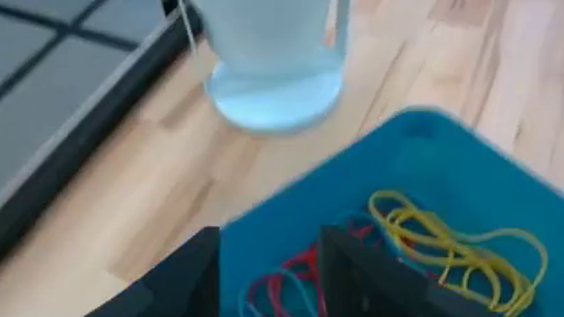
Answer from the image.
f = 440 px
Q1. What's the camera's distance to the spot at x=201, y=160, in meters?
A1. 0.318 meters

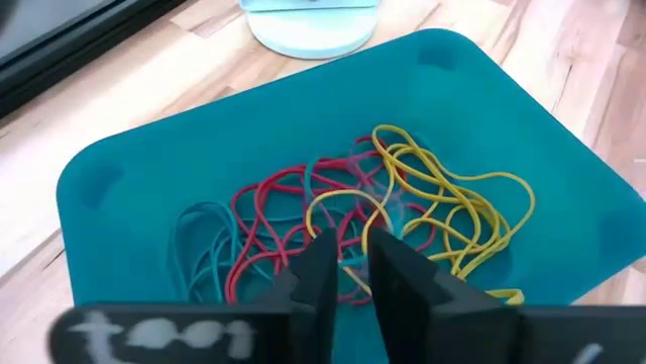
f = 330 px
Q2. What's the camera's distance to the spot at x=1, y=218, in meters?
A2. 0.176 meters

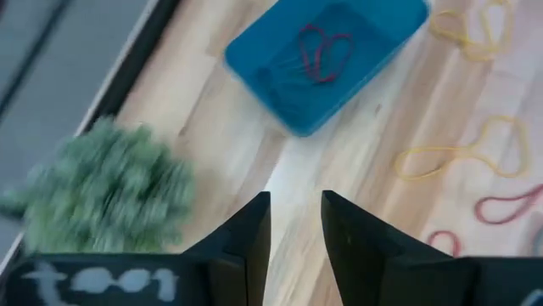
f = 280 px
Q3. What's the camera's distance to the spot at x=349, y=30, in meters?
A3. 0.342 meters

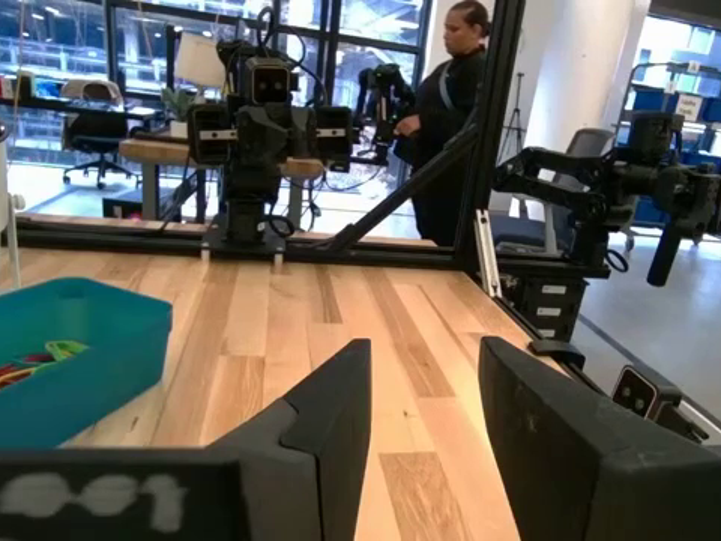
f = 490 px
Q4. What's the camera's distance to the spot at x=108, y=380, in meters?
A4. 0.378 meters

